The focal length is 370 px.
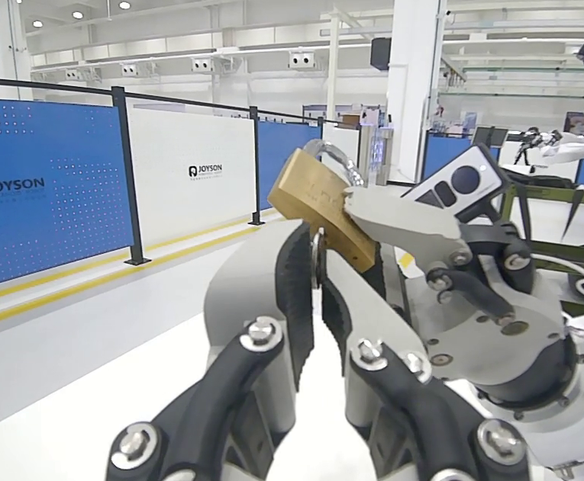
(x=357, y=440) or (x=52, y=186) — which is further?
(x=52, y=186)

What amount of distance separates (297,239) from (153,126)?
281.2 cm

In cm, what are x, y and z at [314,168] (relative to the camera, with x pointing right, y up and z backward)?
(0.9, 2.7, -13.8)

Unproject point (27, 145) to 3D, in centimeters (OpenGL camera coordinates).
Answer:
(-134.7, 48.3, -197.3)

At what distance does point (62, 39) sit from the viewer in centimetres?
828.1

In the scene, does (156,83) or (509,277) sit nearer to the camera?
(509,277)

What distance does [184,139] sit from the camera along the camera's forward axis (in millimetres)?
2886

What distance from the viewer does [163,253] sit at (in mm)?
2759

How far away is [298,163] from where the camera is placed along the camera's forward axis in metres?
0.135

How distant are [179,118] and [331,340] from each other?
2.605 metres

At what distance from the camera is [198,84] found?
746.7 cm

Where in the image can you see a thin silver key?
[317, 248]

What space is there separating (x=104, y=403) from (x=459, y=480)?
1.734 ft

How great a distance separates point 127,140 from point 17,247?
2.965ft

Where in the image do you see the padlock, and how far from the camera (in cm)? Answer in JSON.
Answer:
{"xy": [321, 204], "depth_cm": 13.0}

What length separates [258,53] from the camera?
7.236 m

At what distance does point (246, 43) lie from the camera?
731.5 centimetres

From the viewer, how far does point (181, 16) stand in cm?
751.7

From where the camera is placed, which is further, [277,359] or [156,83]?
[156,83]
